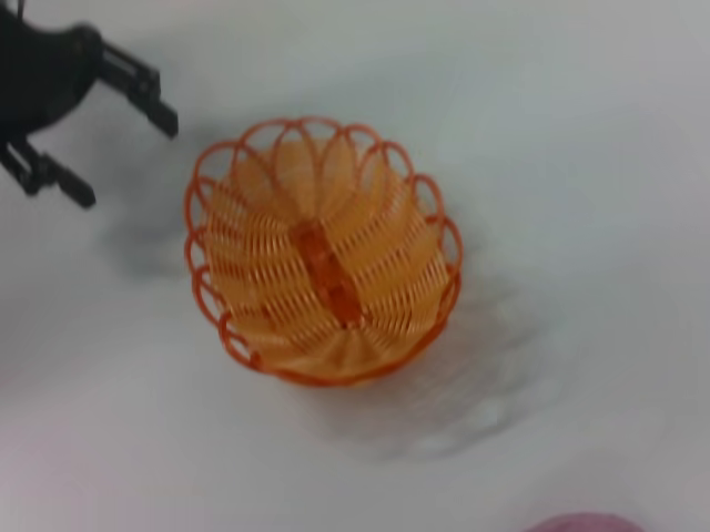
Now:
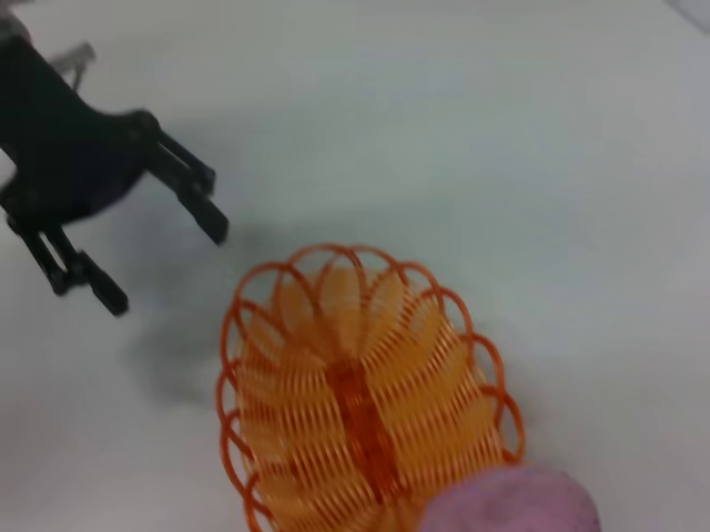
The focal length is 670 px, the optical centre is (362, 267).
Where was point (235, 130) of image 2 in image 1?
[180, 38]
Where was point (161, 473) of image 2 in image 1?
[147, 338]
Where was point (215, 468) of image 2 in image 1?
[196, 327]
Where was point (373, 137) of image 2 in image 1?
[314, 29]
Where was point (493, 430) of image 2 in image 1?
[437, 251]
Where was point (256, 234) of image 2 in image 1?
[211, 129]
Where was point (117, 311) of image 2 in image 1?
[85, 203]
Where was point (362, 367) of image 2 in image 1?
[321, 226]
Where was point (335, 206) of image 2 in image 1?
[284, 95]
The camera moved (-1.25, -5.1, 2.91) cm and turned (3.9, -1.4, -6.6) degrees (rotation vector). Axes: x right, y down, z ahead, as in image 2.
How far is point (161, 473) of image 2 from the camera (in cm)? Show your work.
Match in image 1: (147, 338)
Lens distortion: small
Corrected for the turn = (147, 338) rotated by (-3.9, 1.4, 6.6) degrees = (154, 359)
Disparity in y = 359 - 473 = -114 px
Pixels from centre = 359 - 267 = 92 px
Depth = (focal length × move down - pixels from centre × move ahead) / disparity = (670 × (-5.1) - 92 × 2.91) / (-114) = (-3417 - 267.72) / (-114) = -3684.72 / (-114) = 32.3 cm
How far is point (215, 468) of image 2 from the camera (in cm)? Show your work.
Match in image 1: (196, 327)
Lens distortion: small
Corrected for the turn = (196, 327) rotated by (-3.9, 1.4, 6.6) degrees = (204, 354)
Disparity in y = 354 - 468 = -114 px
Pixels from centre = 354 - 267 = 87 px
Depth = (focal length × move down - pixels from centre × move ahead) / disparity = (670 × (-5.1) - 87 × 2.91) / (-114) = (-3417 - 253.17) / (-114) = -3670.17 / (-114) = 32.2 cm
